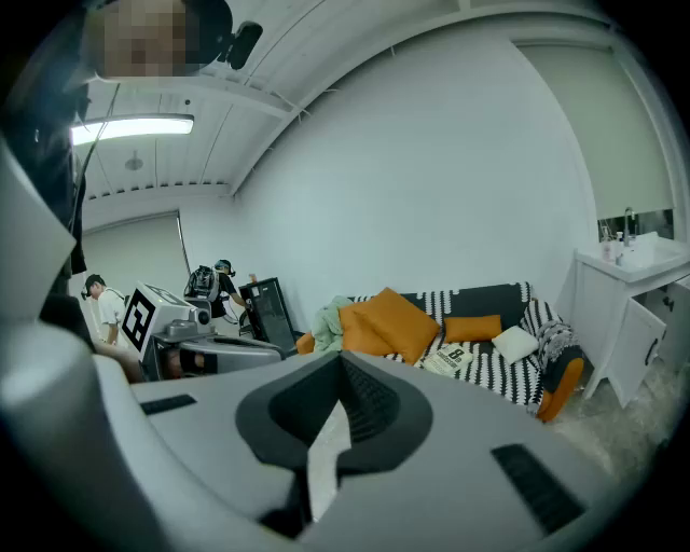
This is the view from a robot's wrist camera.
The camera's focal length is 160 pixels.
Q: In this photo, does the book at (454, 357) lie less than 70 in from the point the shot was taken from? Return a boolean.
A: True
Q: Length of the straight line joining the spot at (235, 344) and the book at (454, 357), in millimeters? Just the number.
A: 1002
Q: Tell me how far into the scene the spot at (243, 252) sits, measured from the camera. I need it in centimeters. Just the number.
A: 264.4
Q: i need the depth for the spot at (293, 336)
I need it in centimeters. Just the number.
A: 197.3
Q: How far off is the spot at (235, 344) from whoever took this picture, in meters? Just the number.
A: 0.177
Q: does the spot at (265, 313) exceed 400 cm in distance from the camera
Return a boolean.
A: False
